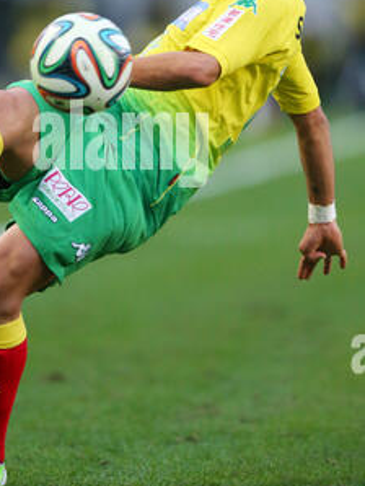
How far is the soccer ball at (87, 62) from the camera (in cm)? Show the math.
Opposite edges: (29, 62), (132, 62)
Physical size ≈ 30.4 cm
Size in pixels = 132 - 29 = 103 px
Focal length ≈ 2510 px
Distance from the camera = focal length * physical size / size in pixels = 2510 * 30.4 / 103 = 740.8 cm
